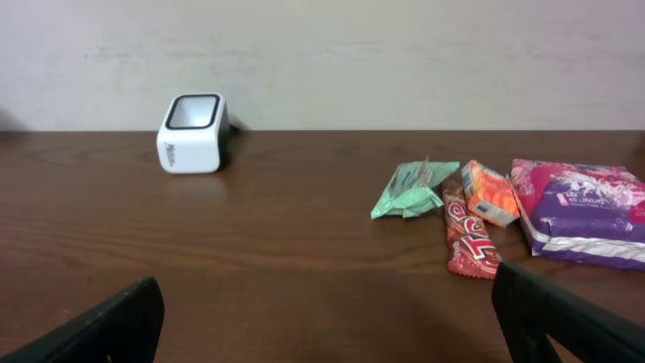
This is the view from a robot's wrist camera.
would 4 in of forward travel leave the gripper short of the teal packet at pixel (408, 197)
yes
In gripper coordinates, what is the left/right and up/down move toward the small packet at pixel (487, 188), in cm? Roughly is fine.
right: 19, down: 9
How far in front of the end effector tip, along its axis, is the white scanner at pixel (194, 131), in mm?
375
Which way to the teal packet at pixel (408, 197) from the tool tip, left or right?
right
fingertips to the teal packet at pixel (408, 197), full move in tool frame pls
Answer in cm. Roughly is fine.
right: 10, down: 10, forward: 26
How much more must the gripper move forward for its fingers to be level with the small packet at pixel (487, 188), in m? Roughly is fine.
0.26
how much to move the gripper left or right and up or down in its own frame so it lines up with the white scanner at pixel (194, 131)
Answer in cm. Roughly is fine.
left: 18, down: 6
